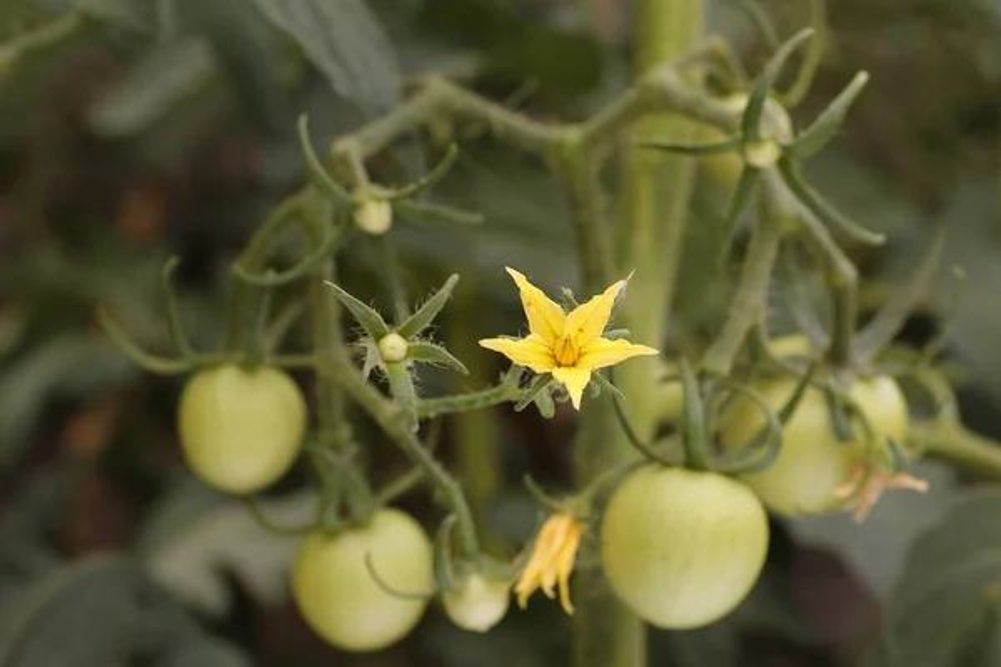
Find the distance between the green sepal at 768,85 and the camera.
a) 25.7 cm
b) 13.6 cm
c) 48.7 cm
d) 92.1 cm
a)
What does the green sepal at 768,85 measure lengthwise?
1.6 cm
